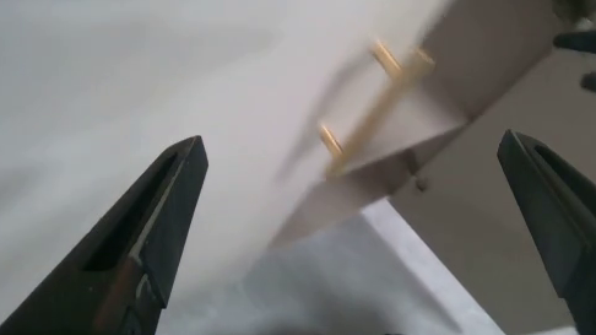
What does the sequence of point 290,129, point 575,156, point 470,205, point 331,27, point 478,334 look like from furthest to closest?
point 478,334
point 470,205
point 575,156
point 290,129
point 331,27

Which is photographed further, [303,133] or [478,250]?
[478,250]

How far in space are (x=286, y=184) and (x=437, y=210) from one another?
0.519m

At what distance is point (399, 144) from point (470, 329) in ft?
2.057

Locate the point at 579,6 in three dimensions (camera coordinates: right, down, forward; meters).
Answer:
(0.366, -0.209, 0.490)

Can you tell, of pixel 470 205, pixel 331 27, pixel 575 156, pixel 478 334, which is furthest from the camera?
pixel 478 334

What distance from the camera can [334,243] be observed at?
0.940 m

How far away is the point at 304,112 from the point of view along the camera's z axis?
27.2 cm

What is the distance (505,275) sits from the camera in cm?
76.4

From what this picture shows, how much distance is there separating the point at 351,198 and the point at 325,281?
19.8 cm

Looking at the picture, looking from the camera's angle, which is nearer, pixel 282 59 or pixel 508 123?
pixel 282 59

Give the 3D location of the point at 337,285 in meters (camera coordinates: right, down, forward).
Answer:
(0.091, 0.264, 0.895)

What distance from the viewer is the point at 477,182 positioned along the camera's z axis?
71.5 centimetres

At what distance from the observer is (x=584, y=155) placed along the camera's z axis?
560mm

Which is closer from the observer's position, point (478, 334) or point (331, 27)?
point (331, 27)

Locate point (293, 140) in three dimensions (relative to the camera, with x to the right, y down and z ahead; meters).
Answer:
(-0.003, -0.021, 0.308)

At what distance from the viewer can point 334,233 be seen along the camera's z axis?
37.62 inches

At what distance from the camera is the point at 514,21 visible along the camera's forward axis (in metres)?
0.567

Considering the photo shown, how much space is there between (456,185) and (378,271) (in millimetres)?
309

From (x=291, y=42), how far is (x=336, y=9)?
26 mm

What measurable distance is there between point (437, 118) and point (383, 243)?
0.436 meters

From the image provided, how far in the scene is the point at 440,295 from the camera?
974 millimetres

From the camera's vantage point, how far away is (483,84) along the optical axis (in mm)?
641
